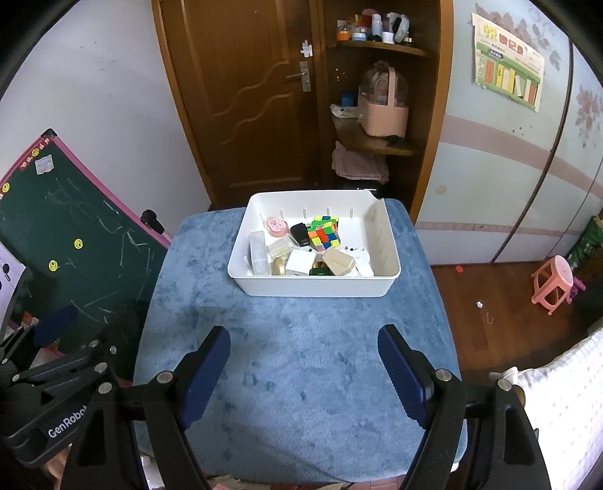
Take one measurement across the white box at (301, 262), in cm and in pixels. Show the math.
Actual size ≈ 5.1 cm
Opposite edges: (287, 260), (312, 265)
Size in the image = √((312 − 287)² + (265 − 260)²) = 25 px
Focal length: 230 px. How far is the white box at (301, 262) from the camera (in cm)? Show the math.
Distance from the camera = focal length × actual size ÷ size in the image = 230 × 5.1 ÷ 25 = 46.9 cm
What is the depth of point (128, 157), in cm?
73.6
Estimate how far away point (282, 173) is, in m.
1.462
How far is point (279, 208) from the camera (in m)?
0.561
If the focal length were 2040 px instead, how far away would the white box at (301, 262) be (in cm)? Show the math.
Distance from the camera = focal length × actual size ÷ size in the image = 2040 × 5.1 ÷ 25 = 416.2 cm
